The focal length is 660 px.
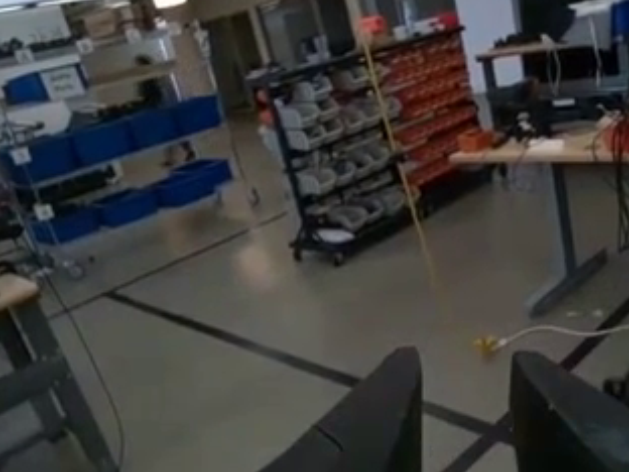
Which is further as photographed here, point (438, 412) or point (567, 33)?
point (567, 33)

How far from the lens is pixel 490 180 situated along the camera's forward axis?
17.303ft

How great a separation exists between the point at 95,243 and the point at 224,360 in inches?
114.41

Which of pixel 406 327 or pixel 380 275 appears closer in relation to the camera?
pixel 406 327

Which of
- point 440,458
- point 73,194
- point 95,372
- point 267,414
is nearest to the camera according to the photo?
point 440,458

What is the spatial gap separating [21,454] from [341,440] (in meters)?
3.36

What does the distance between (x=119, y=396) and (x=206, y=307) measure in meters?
0.98

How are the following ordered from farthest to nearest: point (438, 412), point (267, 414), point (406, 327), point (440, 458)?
point (406, 327), point (267, 414), point (438, 412), point (440, 458)

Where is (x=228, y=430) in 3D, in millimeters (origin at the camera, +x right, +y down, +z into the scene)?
(-352, 823, 2800)

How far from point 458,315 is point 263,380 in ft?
3.31

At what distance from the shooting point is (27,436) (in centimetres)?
293.1

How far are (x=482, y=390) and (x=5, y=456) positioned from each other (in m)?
1.99

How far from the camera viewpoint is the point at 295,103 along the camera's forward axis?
16.017 ft

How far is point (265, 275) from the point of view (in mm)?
4562

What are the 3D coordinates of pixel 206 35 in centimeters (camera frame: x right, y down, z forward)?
(-86.1, -165.5, 570.8)

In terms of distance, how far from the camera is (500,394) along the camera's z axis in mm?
2466

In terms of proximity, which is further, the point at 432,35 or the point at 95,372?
the point at 432,35

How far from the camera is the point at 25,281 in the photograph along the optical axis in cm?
255.1

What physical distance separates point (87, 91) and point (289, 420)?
11.840 feet

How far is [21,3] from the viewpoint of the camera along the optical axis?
5.35 metres

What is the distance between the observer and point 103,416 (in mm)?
3232

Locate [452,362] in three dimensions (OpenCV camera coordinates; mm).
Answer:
(612, 557, 2811)

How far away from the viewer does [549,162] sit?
2967 millimetres
